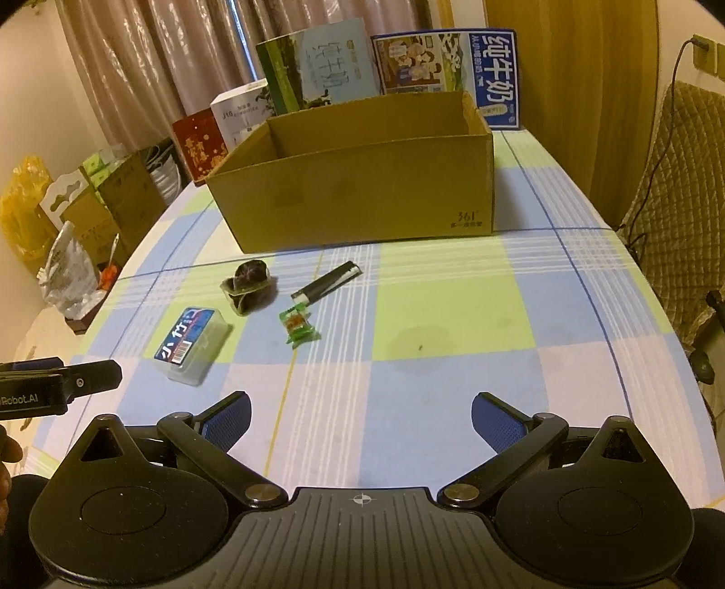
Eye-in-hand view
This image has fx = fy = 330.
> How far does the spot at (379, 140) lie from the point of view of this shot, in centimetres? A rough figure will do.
50 cm
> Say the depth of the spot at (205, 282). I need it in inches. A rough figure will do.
17 in
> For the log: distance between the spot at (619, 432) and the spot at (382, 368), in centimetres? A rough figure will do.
23 cm
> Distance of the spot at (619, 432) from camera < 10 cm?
Yep
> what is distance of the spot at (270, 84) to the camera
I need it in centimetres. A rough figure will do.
53 cm
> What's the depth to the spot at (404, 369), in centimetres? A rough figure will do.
29 cm
